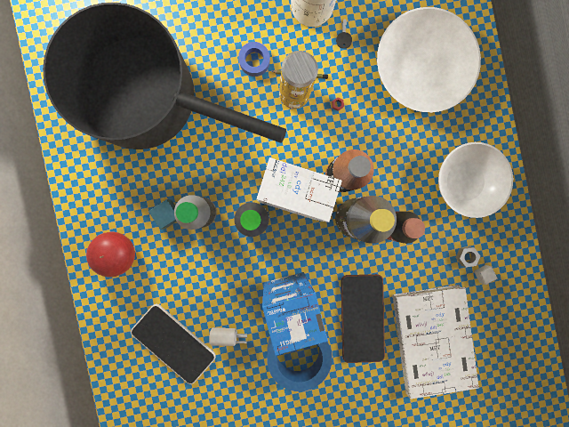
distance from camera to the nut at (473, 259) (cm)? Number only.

73.7

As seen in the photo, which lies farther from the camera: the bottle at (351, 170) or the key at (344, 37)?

key

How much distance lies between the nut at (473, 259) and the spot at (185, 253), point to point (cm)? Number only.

50.5

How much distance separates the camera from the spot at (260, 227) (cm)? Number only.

63.4

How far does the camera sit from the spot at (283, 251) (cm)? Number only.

73.5

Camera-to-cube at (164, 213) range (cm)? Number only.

69.1

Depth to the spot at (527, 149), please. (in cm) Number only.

92.8

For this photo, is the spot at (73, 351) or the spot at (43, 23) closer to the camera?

spot at (43, 23)

